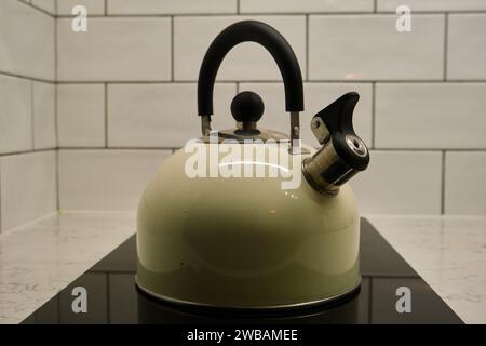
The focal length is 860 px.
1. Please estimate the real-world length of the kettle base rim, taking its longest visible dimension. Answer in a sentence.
Measured end to end, the kettle base rim is approximately 7.0 in.
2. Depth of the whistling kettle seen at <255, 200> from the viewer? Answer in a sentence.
Relative to the camera, the whistling kettle seen at <255, 200> sits at a depth of 26.5 in.
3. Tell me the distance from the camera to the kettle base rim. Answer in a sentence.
Seen from the camera, the kettle base rim lies at a depth of 26.6 in.
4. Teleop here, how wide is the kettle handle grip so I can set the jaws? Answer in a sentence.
The real-world width of the kettle handle grip is close to 3.3 in.
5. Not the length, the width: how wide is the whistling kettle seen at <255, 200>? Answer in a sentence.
To fit around the whistling kettle seen at <255, 200>, the fingers should spread 8.2 in.
